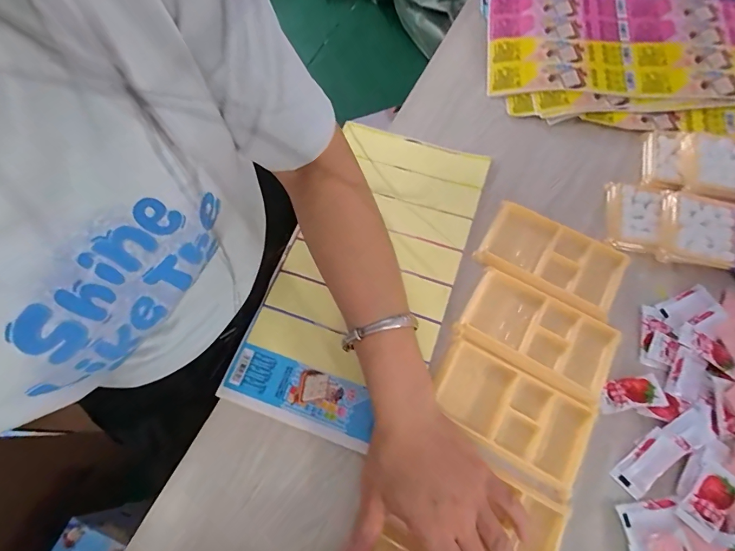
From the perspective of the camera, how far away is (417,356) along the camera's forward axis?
31.4 cm

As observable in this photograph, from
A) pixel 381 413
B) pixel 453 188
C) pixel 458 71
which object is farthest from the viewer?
pixel 458 71

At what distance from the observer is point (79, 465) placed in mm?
685

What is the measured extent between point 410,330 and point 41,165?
0.813ft

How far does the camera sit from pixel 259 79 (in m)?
0.246

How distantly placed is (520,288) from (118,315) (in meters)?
0.337

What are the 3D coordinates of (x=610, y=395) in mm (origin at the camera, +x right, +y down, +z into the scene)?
(218, 108, 353)

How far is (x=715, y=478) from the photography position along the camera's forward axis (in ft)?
1.049

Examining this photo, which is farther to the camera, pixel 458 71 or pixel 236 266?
pixel 458 71

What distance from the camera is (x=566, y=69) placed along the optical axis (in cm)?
47.9

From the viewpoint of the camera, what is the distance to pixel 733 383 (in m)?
0.347

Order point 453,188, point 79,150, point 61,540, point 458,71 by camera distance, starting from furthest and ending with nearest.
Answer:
point 61,540
point 458,71
point 453,188
point 79,150

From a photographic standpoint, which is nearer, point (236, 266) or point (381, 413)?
point (381, 413)

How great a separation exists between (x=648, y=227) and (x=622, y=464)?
232 millimetres

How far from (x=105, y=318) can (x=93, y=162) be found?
0.093 meters

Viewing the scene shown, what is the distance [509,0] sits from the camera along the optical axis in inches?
21.05

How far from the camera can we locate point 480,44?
51.1 cm

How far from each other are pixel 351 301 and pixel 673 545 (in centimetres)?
31.3

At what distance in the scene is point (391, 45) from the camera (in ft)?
5.380

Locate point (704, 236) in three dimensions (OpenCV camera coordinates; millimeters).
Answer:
(337, -38, 393)

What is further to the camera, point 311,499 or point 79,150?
point 311,499

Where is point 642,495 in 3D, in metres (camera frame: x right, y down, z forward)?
(0.227, 0.182, 0.324)

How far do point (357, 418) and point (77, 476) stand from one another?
0.633 meters
